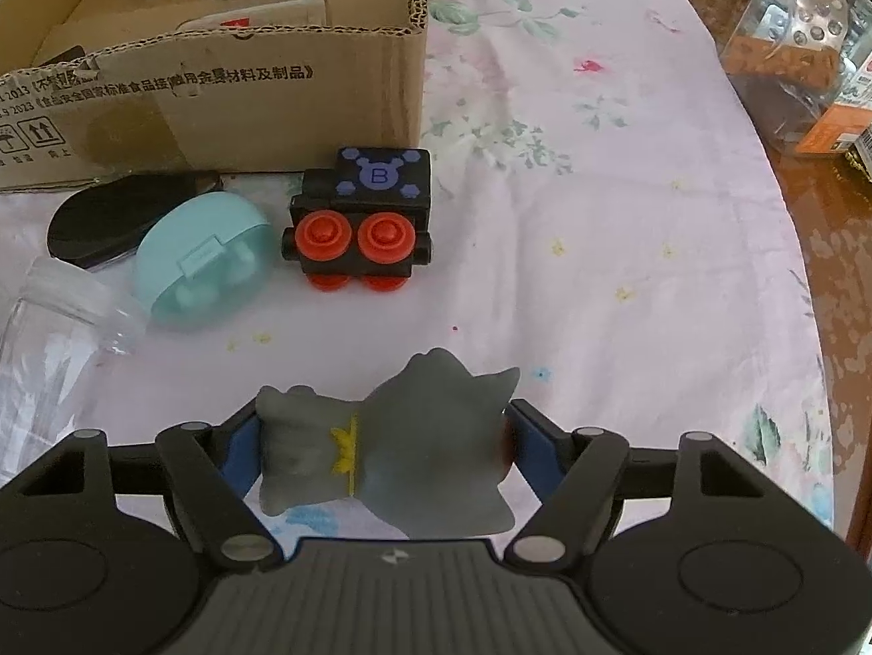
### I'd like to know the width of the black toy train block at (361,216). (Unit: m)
0.050m.

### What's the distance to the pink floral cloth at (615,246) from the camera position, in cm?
19.8cm.

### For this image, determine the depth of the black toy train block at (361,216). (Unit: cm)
17.2cm.

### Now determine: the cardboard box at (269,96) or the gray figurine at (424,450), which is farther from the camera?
The cardboard box.

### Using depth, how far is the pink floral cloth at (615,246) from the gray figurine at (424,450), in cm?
13.3cm.

